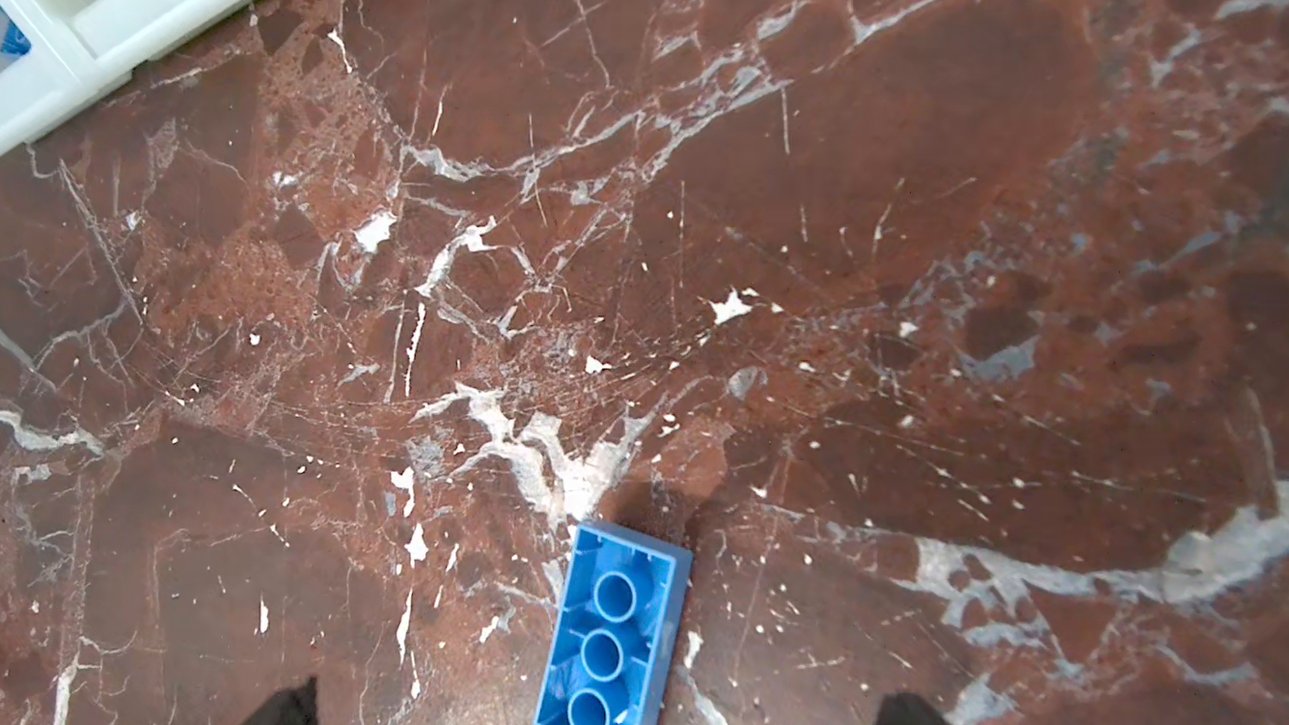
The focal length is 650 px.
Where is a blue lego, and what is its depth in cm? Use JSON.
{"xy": [625, 583], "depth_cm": 19.7}
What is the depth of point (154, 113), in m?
0.360
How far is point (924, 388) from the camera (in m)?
0.184
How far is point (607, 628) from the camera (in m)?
0.189
